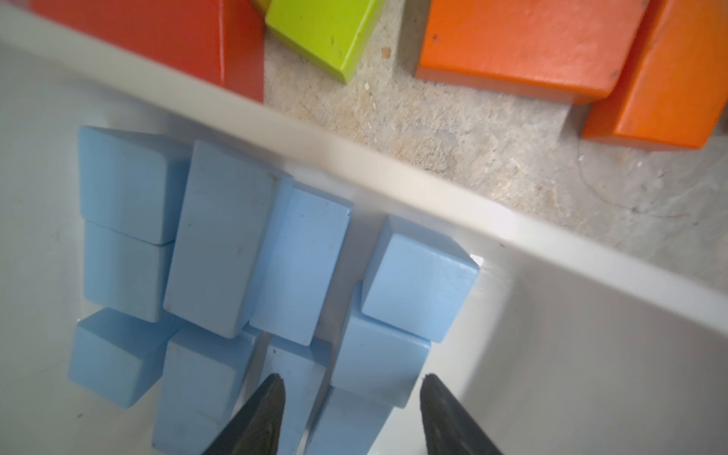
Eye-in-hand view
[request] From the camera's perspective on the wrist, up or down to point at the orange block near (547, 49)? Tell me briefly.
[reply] The gripper should go up.
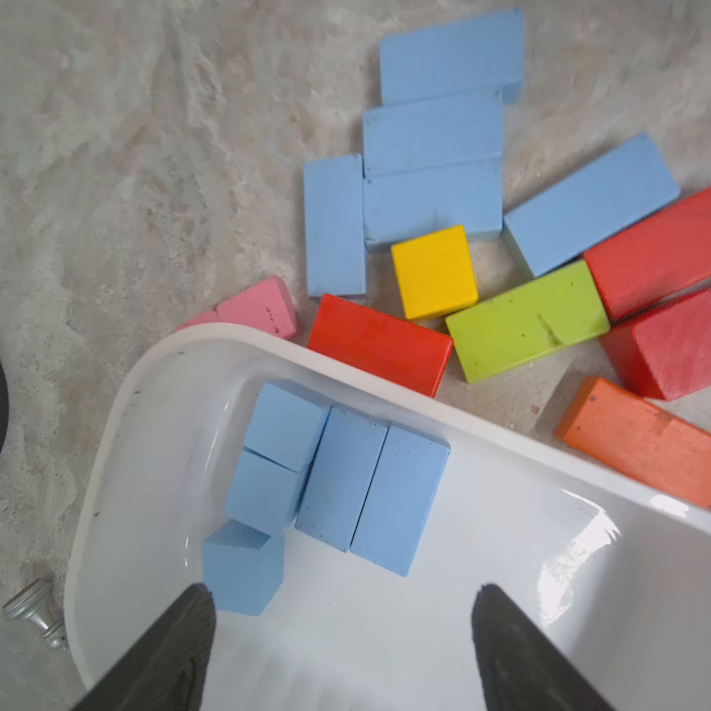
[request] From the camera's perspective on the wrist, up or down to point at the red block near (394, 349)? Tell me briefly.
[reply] The gripper should go up.
